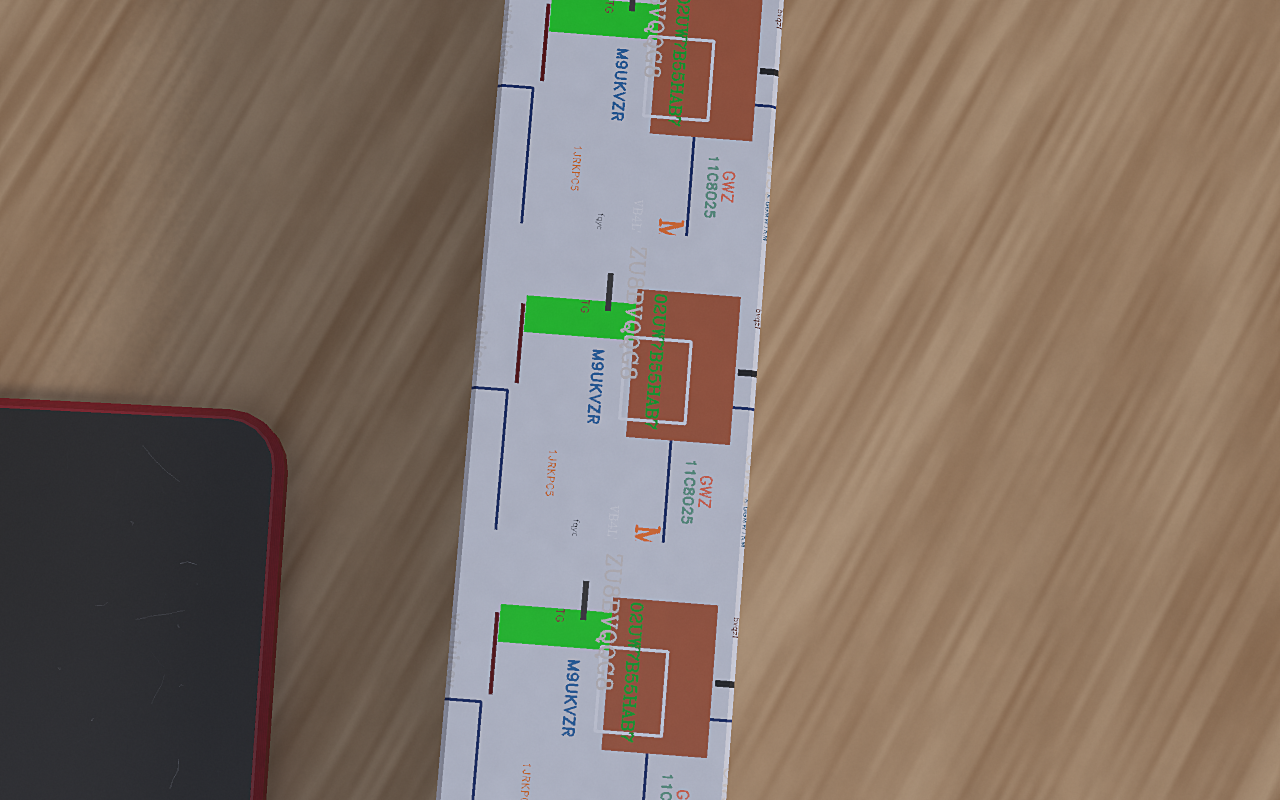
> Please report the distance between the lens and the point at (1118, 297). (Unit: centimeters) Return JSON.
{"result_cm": 48.0}
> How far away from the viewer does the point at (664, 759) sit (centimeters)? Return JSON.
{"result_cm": 42.6}
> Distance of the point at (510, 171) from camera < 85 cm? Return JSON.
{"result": true}
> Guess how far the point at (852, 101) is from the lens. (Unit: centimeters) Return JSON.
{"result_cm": 48.4}
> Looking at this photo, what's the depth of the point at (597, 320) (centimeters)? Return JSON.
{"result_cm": 43.5}
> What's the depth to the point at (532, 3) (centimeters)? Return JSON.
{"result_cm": 44.2}
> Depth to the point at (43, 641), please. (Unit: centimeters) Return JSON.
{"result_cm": 46.2}
